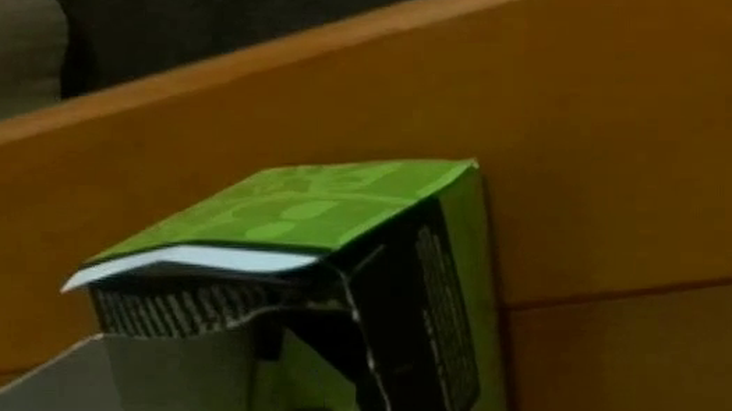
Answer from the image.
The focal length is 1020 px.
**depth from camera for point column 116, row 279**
8.8 inches

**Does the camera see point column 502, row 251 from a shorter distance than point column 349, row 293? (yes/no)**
no

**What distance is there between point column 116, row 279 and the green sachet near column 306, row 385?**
2.8 inches

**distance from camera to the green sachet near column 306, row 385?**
10.8 inches

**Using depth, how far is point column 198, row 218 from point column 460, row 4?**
3.6 inches

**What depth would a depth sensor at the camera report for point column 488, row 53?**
10.8 inches

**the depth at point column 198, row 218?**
9.7 inches

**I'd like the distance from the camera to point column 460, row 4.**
10.9 inches

